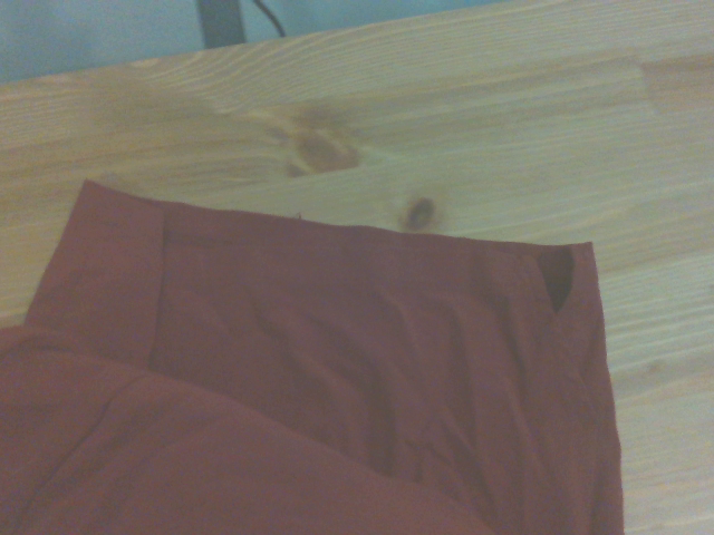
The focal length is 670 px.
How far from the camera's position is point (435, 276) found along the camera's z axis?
1.033 ft

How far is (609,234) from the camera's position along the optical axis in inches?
12.76

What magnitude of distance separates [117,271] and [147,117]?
3.48 inches

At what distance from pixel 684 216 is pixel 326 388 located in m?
0.191

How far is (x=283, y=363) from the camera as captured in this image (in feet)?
0.966

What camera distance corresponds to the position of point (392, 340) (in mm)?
300

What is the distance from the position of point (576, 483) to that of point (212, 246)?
0.192 meters

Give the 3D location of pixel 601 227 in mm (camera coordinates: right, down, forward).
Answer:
(119, -23, 325)

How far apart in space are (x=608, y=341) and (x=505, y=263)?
0.057m

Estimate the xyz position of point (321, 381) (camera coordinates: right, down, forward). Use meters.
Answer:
(-0.014, 0.046, 0.291)

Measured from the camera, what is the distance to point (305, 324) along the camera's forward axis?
301 mm

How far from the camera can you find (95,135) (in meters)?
0.347

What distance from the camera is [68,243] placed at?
0.322m

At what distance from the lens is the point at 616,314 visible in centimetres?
30.9

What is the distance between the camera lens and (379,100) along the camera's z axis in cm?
35.3

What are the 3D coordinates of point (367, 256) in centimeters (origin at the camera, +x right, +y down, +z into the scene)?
(0.7, -0.9, 31.7)

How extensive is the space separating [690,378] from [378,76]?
0.211 metres

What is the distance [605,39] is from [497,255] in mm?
145
